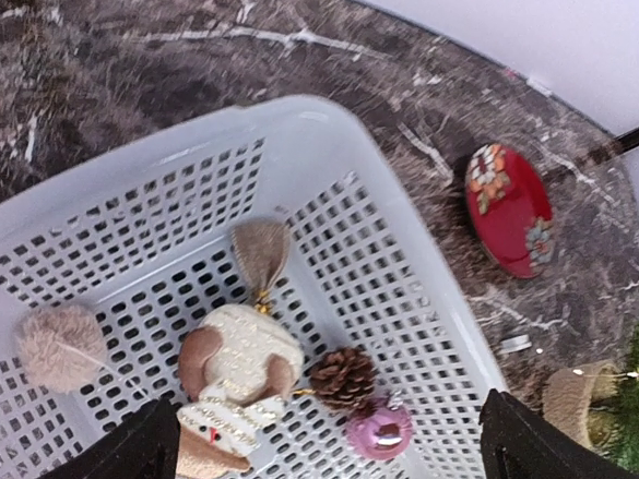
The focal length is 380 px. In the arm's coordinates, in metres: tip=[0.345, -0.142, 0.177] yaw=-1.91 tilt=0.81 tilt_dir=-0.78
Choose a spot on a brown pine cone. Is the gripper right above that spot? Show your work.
Brown pine cone: at (342, 378)
Going straight down, the gripper lands at: (235, 374)
Gap right in the picture ≈ 0.066 m
Gap up in the picture ≈ -0.002 m
Picture right, in the arm's axes = (cos(yaw), sin(yaw)) = (cos(-1.91), sin(-1.91)) = (-0.333, -0.943)
Picture up, in the arm's axes = (-sin(yaw), cos(yaw)) = (0.943, -0.333)
Move = gap right · picture right + gap up · picture up = 0.066 · (-0.333, -0.943) + (-0.002) · (0.943, -0.333) = (-0.024, -0.062) m
New position = tip + move = (0.345, -0.142) + (-0.024, -0.062) = (0.321, -0.204) m
Distance to move = √((-0.024)² + (-0.062)²) = 0.066 m
Lined up (within 0.02 m)? 0.066 ≥ 0.02, so no
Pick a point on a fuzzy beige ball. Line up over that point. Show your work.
Fuzzy beige ball: at (62, 350)
Going straight down, the gripper lands at: (235, 374)
Gap right in the picture ≈ -0.103 m
Gap up in the picture ≈ 0.009 m
Picture right, in the arm's axes = (cos(yaw), sin(yaw)) = (cos(-1.91), sin(-1.91)) = (-0.333, -0.943)
Picture up, in the arm's axes = (-sin(yaw), cos(yaw)) = (0.943, -0.333)
Move = gap right · picture right + gap up · picture up = -0.103 · (-0.333, -0.943) + 0.009 · (0.943, -0.333) = (0.043, 0.094) m
New position = tip + move = (0.345, -0.142) + (0.043, 0.094) = (0.388, -0.048) m
Distance to move = √(0.043² + 0.094²) = 0.103 m
Lined up before moving (within 0.02 m)? 0.103 ≥ 0.02, so no
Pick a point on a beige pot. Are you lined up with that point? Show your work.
Beige pot: at (569, 392)
Going straight down, the gripper lands at: (235, 374)
Gap right in the picture ≈ 0.336 m
Gap up in the picture ≈ -0.057 m
Picture right, in the arm's axes = (cos(yaw), sin(yaw)) = (cos(-1.91), sin(-1.91)) = (-0.333, -0.943)
Picture up, in the arm's axes = (-sin(yaw), cos(yaw)) = (0.943, -0.333)
Move = gap right · picture right + gap up · picture up = 0.336 · (-0.333, -0.943) + (-0.057) · (0.943, -0.333) = (-0.166, -0.298) m
New position = tip + move = (0.345, -0.142) + (-0.166, -0.298) = (0.179, -0.440) m
Distance to move = √((-0.166)² + (-0.298)²) = 0.341 m
Lined up (within 0.02 m)? 0.341 ≥ 0.02, so no
